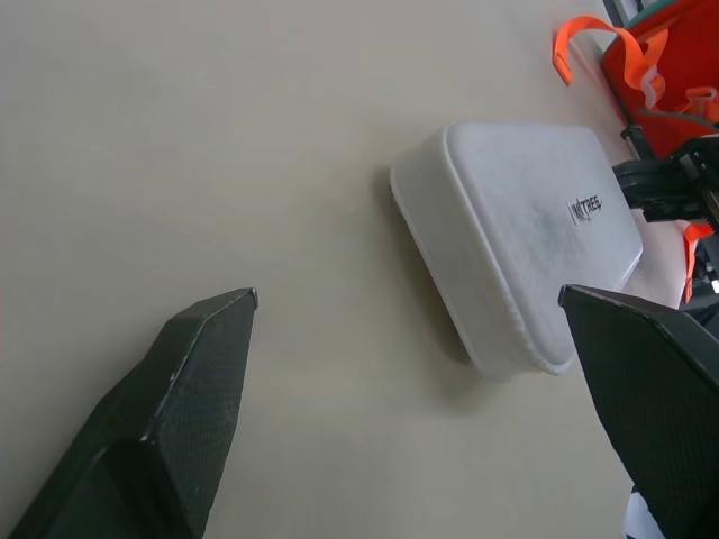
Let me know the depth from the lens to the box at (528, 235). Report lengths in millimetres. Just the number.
134
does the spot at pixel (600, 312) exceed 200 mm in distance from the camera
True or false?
False.
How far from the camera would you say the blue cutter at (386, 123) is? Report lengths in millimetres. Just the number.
Blue cutter not visible.
